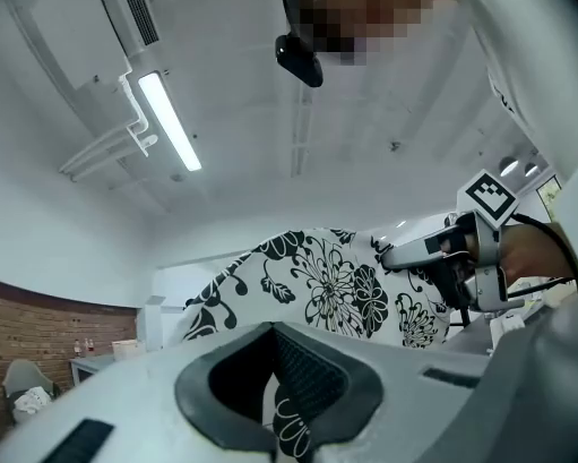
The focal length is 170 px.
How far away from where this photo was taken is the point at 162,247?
253.4cm

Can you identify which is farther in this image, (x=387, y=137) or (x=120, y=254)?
(x=387, y=137)

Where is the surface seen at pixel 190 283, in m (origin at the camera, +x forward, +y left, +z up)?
(3.877, 2.549, -1.364)

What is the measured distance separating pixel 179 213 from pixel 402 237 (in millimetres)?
5830

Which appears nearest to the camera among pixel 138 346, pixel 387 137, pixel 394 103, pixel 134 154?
pixel 138 346

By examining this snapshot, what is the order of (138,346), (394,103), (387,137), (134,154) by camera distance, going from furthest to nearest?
(387,137), (394,103), (134,154), (138,346)

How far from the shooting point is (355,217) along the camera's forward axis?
2.936 metres

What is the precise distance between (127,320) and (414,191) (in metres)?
5.765

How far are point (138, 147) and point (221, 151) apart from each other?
1.226 m

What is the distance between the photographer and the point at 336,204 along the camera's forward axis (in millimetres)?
3012

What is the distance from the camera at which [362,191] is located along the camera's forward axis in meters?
3.149

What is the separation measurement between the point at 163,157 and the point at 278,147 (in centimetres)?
173.5

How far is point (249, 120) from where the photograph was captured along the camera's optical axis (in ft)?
6.667

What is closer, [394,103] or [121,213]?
[121,213]

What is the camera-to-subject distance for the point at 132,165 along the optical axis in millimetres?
1725

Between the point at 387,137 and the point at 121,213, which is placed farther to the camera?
the point at 387,137

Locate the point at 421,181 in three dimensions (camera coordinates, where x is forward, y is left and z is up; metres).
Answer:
(3.360, -2.990, 1.124)

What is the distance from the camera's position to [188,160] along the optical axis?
1669mm

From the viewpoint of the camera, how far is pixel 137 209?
2.277 metres

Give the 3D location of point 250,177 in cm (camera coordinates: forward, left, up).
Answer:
(298.5, 68.5, 100.0)

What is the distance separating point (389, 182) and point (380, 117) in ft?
4.302

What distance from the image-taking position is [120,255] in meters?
1.773

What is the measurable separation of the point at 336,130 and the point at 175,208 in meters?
3.217
